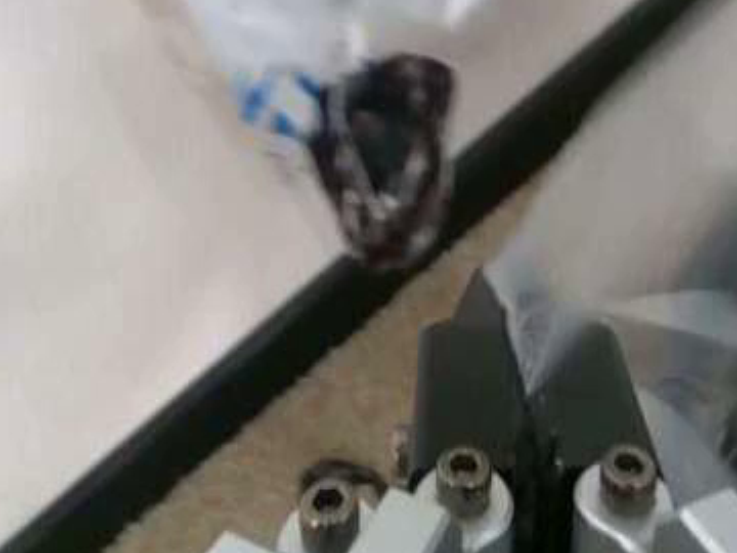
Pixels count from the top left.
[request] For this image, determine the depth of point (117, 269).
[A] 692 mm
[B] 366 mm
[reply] B
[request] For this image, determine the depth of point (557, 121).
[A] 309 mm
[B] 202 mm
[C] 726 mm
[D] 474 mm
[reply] D
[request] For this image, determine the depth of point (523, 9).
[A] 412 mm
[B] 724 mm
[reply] A
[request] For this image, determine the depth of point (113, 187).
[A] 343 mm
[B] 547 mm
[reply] A
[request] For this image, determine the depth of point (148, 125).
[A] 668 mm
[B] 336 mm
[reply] B
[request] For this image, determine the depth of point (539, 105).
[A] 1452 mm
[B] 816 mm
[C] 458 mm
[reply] C
